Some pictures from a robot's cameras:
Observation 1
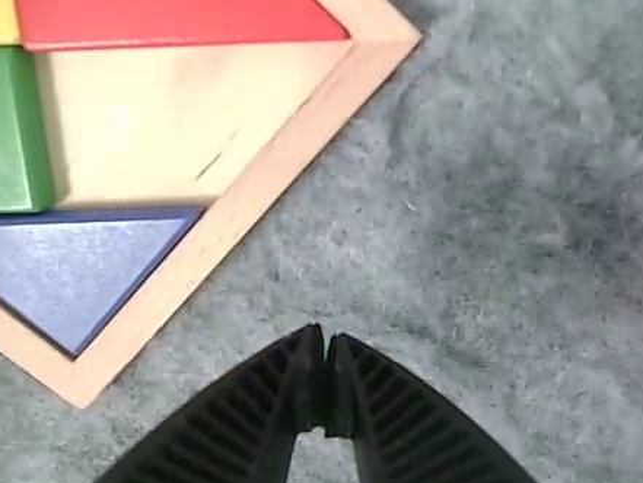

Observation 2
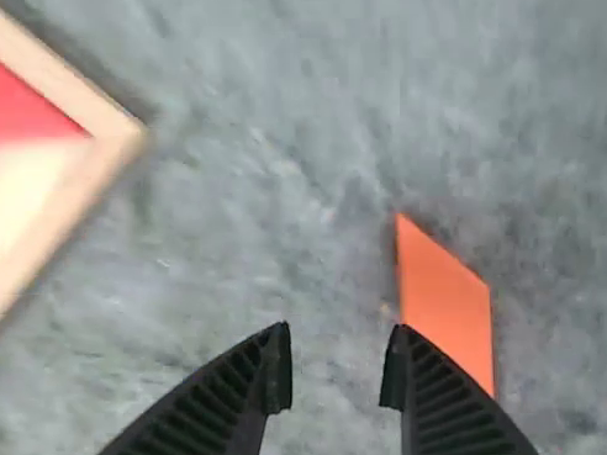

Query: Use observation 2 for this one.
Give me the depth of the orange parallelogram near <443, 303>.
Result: About 6.3 inches.
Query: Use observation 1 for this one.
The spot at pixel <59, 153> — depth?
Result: Its depth is about 6.2 inches.
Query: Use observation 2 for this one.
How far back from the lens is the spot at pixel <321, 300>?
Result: Close to 6.6 inches.
